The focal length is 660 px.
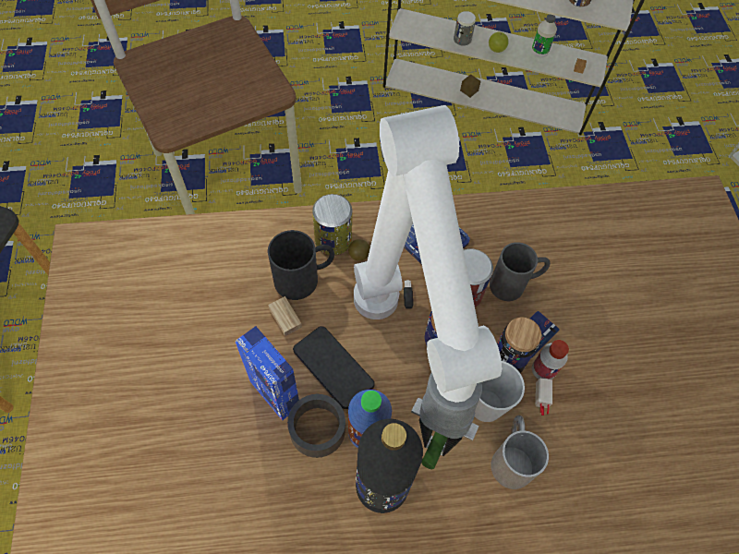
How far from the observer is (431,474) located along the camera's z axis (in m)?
1.10

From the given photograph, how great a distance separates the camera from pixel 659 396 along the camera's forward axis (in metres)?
1.18

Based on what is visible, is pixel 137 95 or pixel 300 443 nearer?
pixel 300 443

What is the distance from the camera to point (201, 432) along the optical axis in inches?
44.34

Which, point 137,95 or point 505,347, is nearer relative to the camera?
point 505,347

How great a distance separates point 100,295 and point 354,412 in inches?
22.15

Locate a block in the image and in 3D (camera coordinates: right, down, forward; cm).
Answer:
[284, 316], at (-15.5, 7.2, 121.5)

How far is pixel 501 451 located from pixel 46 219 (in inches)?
72.67

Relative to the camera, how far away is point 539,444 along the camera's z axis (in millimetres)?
1051

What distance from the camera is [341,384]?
1.17 metres

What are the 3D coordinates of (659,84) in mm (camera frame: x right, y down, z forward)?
(1161, -772, 2648)

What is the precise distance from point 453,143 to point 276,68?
142.7cm

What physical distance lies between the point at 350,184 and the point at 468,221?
1.07 m

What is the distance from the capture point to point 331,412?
3.770 feet

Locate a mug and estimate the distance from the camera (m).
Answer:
[520, 457], 1.119 m

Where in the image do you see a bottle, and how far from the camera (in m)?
(551, 360), 1.123 m

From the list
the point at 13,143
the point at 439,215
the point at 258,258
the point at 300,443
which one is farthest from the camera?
the point at 13,143

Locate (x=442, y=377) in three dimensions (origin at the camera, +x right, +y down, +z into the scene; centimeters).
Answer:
(8.6, 11.7, 77.1)

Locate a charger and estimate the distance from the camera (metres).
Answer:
[543, 394], 1.148 metres

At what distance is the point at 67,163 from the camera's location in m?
2.37

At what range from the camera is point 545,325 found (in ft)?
4.08
